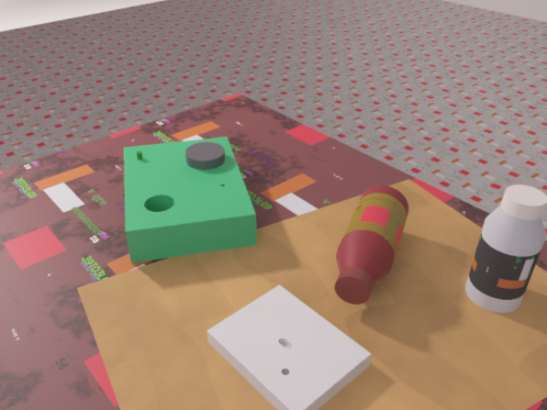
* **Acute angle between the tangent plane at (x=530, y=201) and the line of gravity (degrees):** 89
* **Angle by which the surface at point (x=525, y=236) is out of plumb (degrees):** 26
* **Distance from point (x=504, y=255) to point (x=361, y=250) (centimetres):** 11
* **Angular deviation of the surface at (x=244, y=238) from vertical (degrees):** 0
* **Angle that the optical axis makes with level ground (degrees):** 35
